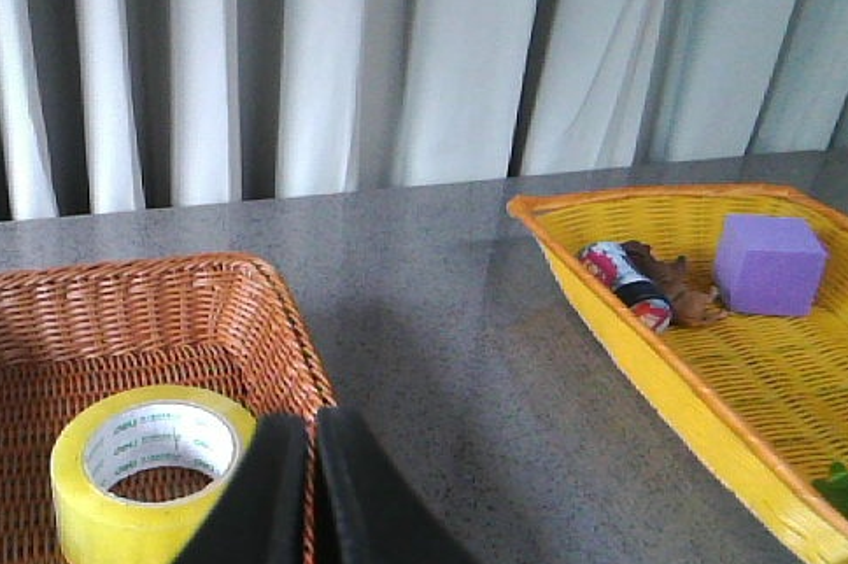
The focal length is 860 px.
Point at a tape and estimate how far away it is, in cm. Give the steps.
Position in the image: (120, 542)
Endpoints: (70, 562), (195, 387)
Apparent span = sqrt((195 - 70)**2 + (562 - 387)**2) = 215 px
Physical span ~ 11.2 cm
Distance = focal length * physical span / apparent span = 860 * 11.2 / 215 = 44.8 cm
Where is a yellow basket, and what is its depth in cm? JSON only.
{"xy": [770, 396], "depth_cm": 58.3}
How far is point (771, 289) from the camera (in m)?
0.667
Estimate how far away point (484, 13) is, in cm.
81.4
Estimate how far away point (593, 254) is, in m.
0.669
